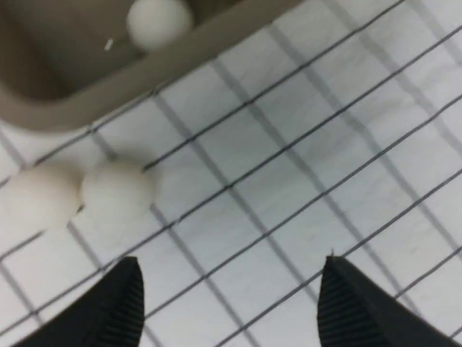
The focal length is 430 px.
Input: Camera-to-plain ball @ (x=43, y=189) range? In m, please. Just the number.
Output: 0.238
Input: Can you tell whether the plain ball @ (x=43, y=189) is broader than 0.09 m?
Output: No
